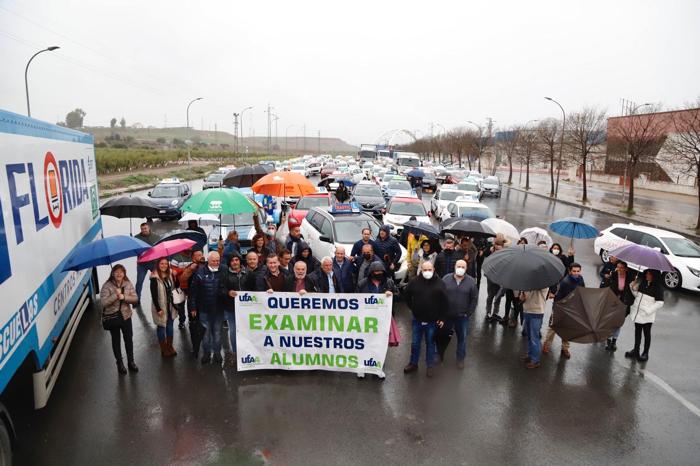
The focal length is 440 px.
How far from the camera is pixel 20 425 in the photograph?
16.7 feet

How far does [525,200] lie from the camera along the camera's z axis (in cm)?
3288

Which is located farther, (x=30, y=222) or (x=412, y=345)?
(x=412, y=345)

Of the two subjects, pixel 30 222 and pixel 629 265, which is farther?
pixel 629 265

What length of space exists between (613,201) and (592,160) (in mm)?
4102

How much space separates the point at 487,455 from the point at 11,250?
5.11 meters

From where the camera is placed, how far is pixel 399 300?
32.2ft

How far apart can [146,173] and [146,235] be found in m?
43.3

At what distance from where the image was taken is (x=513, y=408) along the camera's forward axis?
574cm

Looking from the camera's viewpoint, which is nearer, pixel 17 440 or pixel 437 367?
pixel 17 440

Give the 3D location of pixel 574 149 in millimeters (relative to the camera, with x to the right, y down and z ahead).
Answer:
(17082, -6361, 33562)

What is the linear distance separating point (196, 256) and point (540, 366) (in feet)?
18.6

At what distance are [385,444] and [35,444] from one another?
3.80m

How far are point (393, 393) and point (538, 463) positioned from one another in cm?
189

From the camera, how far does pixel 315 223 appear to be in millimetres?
11773

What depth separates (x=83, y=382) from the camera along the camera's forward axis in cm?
611

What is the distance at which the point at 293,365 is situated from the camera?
630 cm

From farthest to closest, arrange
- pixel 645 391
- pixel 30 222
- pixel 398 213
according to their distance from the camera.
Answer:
pixel 398 213, pixel 645 391, pixel 30 222

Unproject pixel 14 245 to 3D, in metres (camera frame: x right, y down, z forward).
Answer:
(-3.01, 0.11, 3.95)

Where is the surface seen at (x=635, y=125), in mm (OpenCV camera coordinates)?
(20463, -7716, 31578)

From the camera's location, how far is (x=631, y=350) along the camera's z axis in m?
7.48

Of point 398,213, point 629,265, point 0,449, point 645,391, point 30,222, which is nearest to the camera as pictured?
point 0,449

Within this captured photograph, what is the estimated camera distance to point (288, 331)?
20.4 ft
